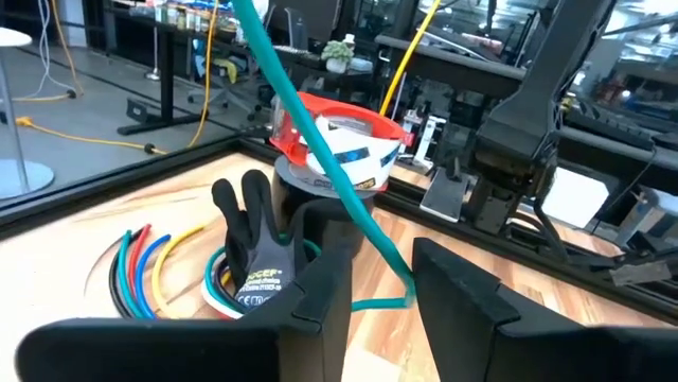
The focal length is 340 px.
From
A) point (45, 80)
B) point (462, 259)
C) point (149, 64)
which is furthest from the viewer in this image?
point (149, 64)

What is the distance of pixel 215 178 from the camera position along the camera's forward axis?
423mm

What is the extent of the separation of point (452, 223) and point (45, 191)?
421mm

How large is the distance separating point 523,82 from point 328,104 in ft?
0.69

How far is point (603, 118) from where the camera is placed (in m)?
0.71

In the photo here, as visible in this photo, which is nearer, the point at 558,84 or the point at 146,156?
the point at 558,84

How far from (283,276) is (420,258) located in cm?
17.3

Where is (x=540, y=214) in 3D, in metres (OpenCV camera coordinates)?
(0.236, 0.024, 0.406)

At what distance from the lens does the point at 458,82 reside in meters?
0.76

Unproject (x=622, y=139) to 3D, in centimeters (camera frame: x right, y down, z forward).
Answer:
(56.1, -11.0, 68.1)

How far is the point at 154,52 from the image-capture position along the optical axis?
4207 millimetres

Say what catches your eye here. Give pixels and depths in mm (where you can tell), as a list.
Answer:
- teal cable (318, 138)
- black glove (254, 249): 258 mm

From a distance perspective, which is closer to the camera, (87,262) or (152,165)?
(87,262)

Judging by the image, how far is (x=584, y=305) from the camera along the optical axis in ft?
1.21

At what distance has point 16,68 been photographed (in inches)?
123.01

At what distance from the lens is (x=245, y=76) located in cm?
332.0

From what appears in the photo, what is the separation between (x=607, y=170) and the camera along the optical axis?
68.3 centimetres

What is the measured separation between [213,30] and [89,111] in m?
1.53
